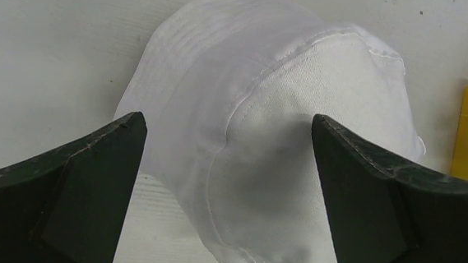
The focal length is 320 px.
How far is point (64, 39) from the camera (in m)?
0.321
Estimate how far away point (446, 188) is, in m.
0.064
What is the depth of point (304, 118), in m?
0.153
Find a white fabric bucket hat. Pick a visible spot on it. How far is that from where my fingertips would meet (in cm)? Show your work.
Where the fingertips would meet: at (227, 121), depth ~ 14.9 cm
White fabric bucket hat: at (270, 123), depth ~ 15.1 cm
Forward = object depth - fingertip depth = 15.1 - 14.9 = 0.2 cm
Right of the fingertips ~ 2.0 cm
Down from the fingertips ~ 0.1 cm
Total distance = sqrt(forward**2 + right**2 + down**2) = sqrt(0.2**2 + 2.0**2 + 0.1**2) = 2.0 cm
